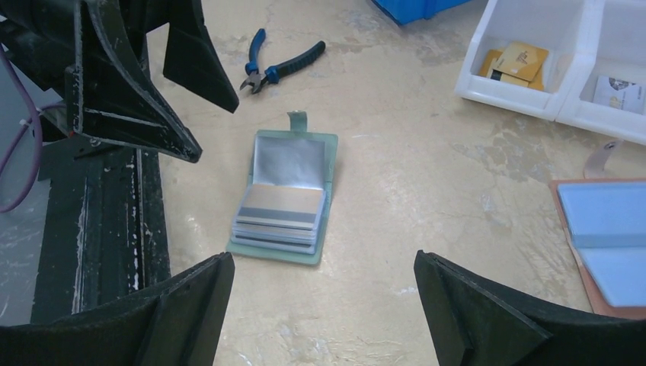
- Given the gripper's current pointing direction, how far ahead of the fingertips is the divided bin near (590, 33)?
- 0.31 m
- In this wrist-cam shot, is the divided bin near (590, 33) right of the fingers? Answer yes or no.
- yes
